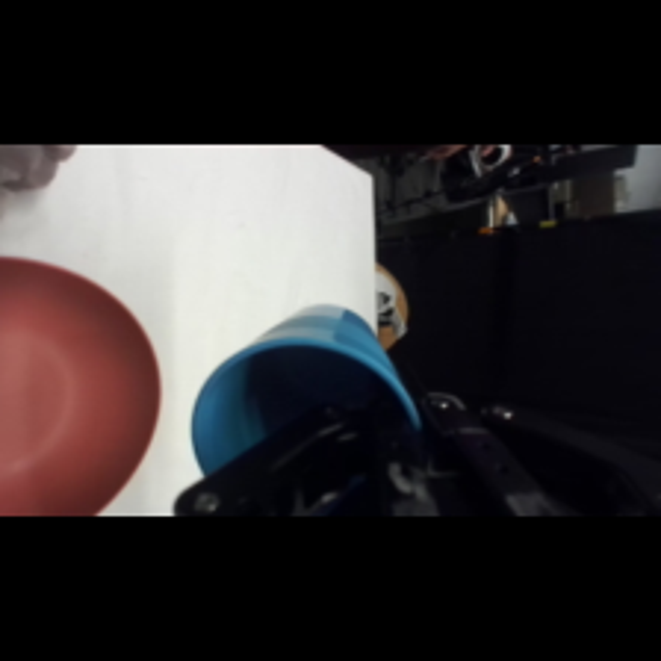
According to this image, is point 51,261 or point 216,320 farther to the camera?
point 216,320

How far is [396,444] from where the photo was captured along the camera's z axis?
0.093 m

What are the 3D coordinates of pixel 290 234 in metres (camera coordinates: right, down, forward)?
(-0.055, -0.135, 0.480)

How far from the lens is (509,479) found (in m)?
0.080

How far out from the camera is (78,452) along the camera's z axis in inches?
10.29

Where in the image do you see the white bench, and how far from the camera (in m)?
(237, 237), 0.406 m

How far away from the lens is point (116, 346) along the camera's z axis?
0.872ft

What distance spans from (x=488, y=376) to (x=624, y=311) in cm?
42.3

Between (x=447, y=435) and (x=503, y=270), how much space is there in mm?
1300

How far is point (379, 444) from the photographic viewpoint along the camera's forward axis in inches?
3.65

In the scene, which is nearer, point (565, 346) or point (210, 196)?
point (210, 196)

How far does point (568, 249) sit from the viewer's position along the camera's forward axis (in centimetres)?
113.9

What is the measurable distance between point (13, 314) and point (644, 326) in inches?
52.90

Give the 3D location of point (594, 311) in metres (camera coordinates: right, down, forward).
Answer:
(0.795, -0.072, 1.079)

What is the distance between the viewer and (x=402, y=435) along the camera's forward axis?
9.6cm

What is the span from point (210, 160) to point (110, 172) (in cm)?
11.1

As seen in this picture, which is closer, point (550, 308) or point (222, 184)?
point (222, 184)

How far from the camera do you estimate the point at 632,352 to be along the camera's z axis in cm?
101.7
